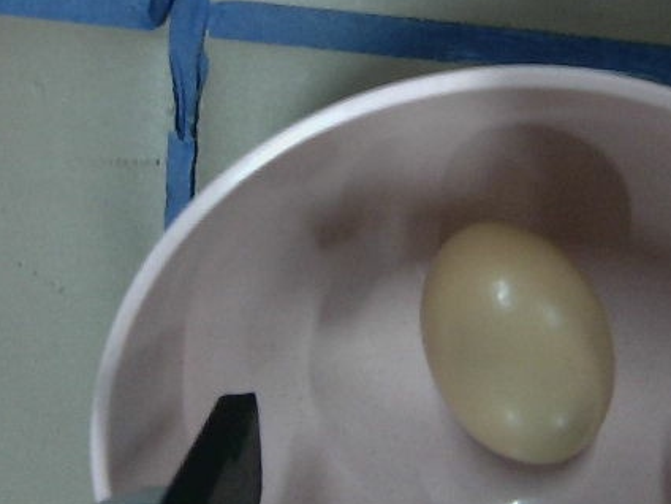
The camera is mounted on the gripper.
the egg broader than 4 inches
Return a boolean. False
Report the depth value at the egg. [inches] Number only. 6.3
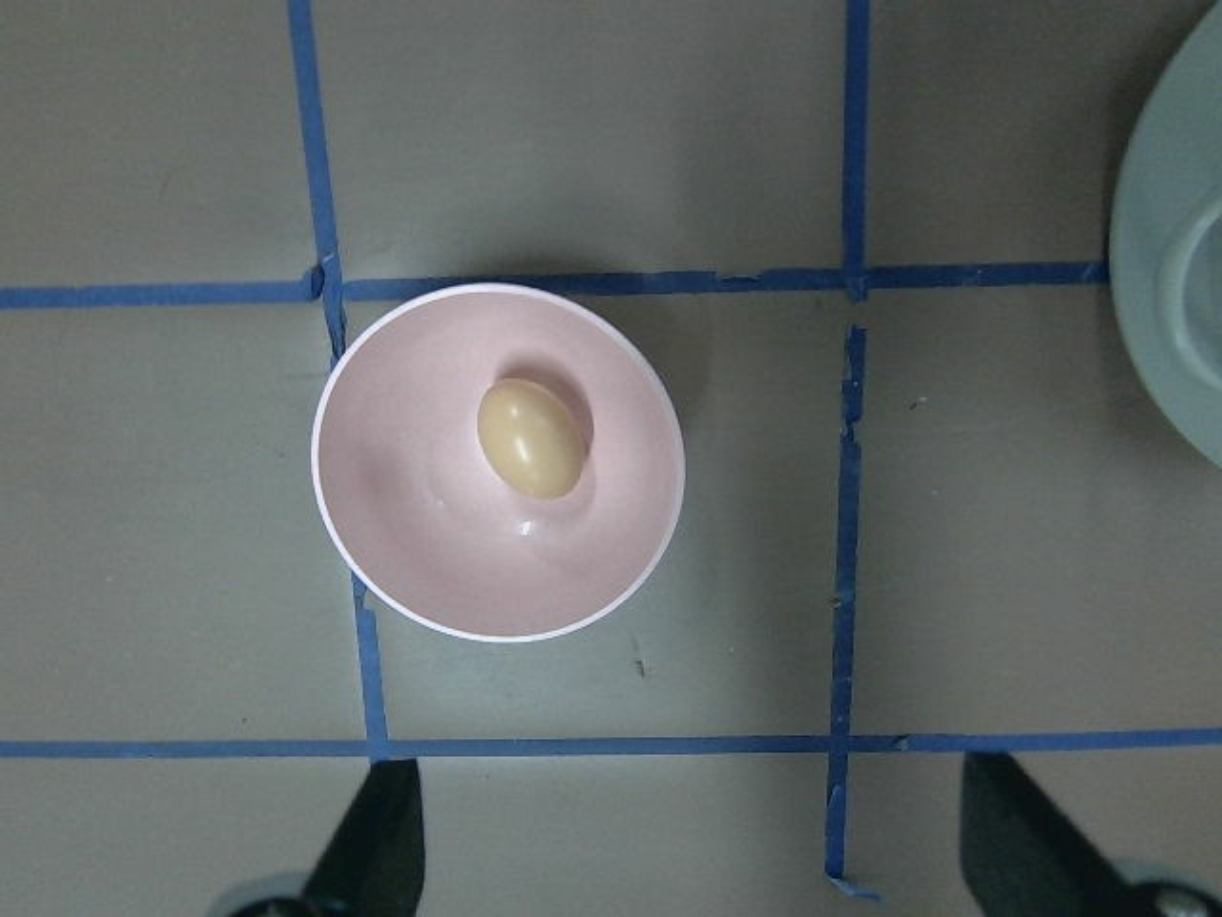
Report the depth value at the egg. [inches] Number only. 15.2
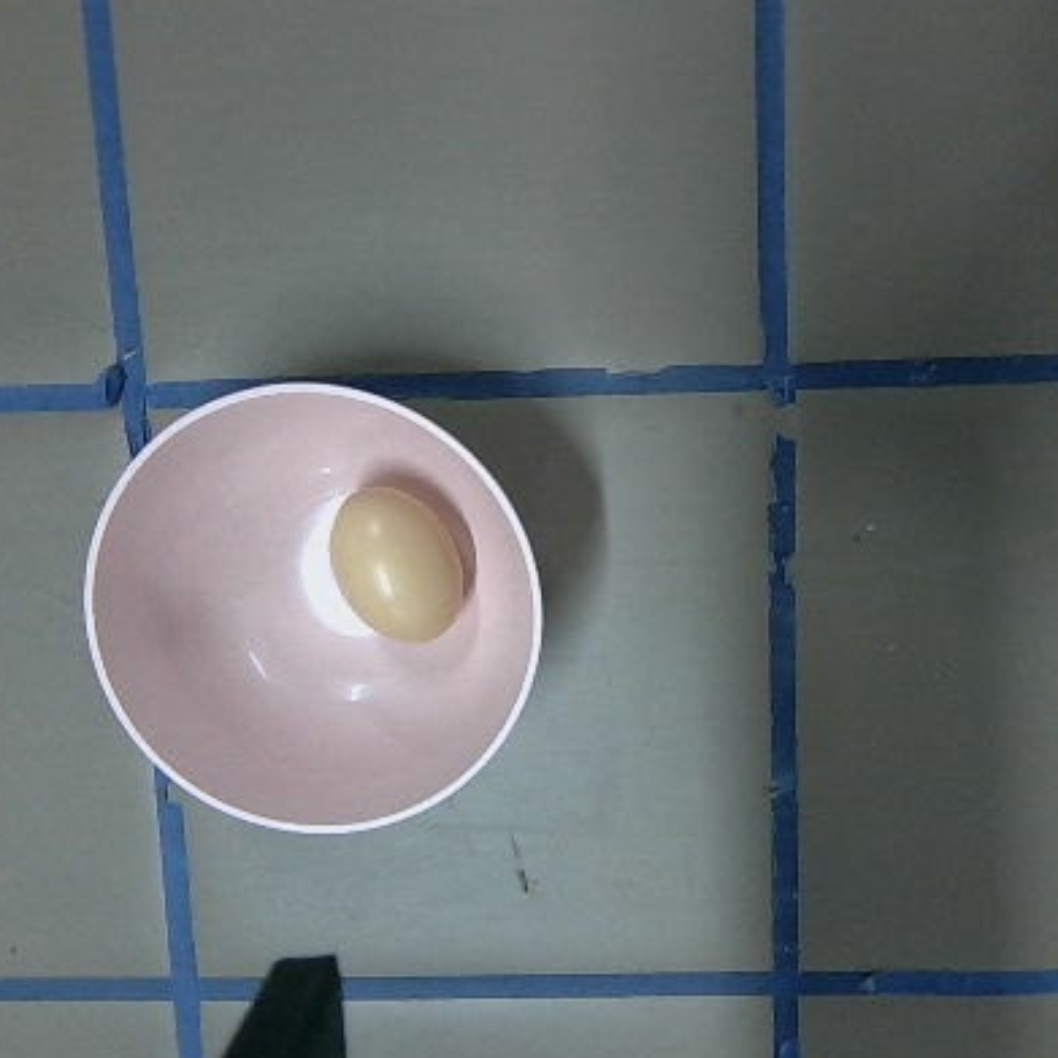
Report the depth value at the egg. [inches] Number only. 17.3
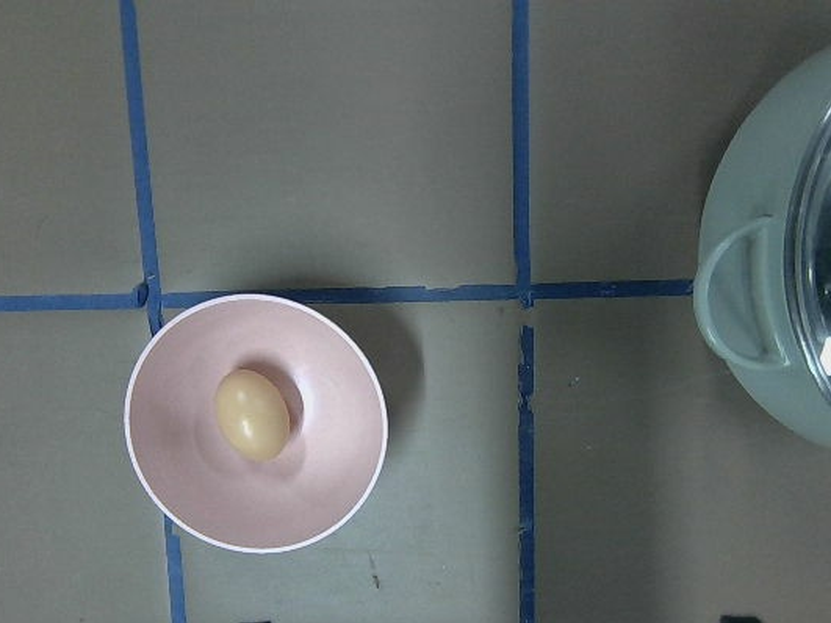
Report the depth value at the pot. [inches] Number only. 12.7
